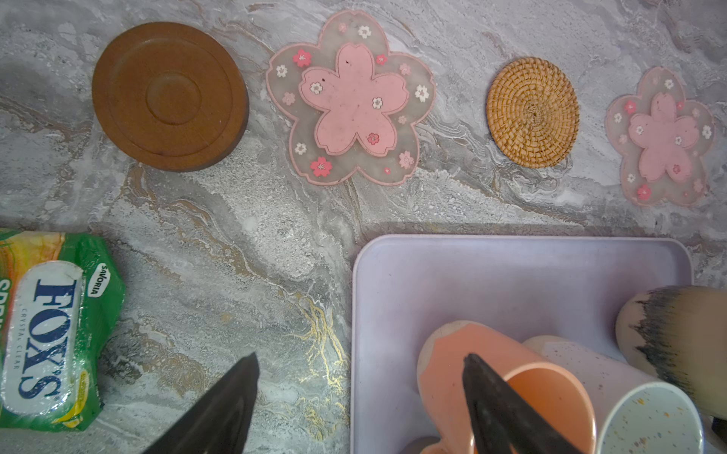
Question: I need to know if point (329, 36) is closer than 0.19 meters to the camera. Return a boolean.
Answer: False

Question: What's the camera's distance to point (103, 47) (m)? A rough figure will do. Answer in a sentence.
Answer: The camera sees point (103, 47) at a depth of 0.20 meters.

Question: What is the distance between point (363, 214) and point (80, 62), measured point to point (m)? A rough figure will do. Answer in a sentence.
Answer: The distance separating point (363, 214) and point (80, 62) is roughly 0.25 meters.

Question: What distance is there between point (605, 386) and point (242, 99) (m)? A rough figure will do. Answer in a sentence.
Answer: The distance of point (605, 386) from point (242, 99) is about 0.33 meters.

